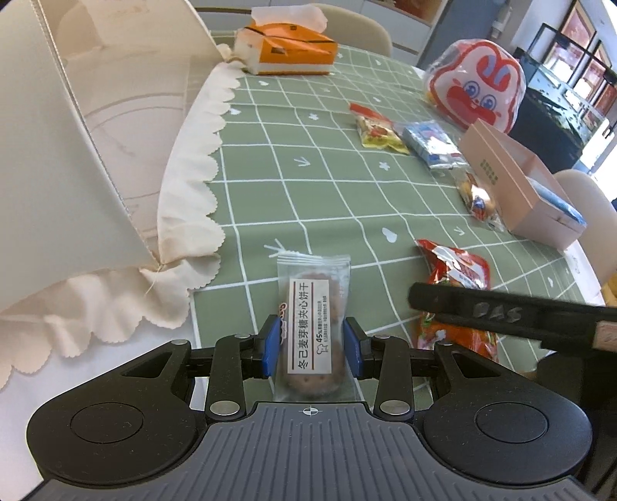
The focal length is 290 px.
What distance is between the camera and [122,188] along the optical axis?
20.2 cm

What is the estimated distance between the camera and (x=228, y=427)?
0.054 meters

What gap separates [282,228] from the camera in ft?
0.712

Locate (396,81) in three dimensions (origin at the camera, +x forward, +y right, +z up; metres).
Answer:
(0.552, 0.199, 0.397)

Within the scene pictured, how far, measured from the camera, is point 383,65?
0.560 meters

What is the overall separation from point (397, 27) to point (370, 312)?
61.45 inches

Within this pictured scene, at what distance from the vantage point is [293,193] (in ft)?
0.798

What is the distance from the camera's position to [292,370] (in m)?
0.131

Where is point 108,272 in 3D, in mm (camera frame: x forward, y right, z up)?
(145, -123, -11)

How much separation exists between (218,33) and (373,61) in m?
0.351

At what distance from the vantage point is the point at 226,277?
18.1 centimetres

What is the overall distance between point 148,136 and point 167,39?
299 mm

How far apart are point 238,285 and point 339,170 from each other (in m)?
0.164

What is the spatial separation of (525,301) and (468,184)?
0.249m

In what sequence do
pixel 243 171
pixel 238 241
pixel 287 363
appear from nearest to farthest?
pixel 287 363 < pixel 238 241 < pixel 243 171

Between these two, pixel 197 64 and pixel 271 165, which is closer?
pixel 271 165

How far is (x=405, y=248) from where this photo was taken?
0.795 feet

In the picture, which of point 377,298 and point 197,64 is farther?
point 197,64

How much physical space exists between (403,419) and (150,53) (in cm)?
61.2

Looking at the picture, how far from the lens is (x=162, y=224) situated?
173 mm

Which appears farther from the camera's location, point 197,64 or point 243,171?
point 197,64

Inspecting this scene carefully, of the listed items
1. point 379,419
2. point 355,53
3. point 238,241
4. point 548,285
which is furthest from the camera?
point 355,53

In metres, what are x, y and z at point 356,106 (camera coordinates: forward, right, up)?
(0.348, 0.063, 0.199)
